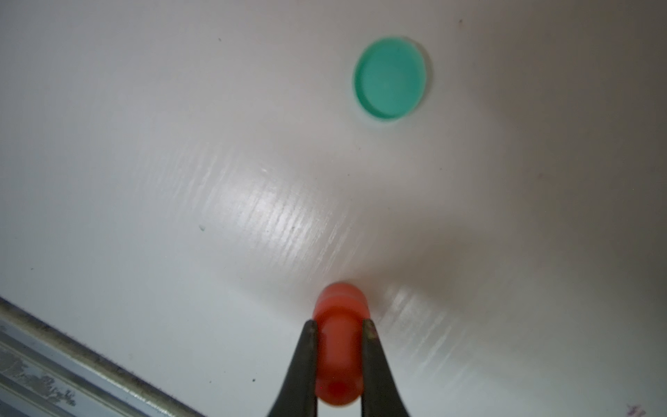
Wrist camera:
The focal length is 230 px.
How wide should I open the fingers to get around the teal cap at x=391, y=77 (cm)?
2.8 centimeters.
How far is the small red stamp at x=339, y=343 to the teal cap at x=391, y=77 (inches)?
3.6 inches.
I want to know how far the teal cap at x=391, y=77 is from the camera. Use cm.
8.9 centimeters.
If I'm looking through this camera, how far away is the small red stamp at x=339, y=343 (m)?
0.077 meters.
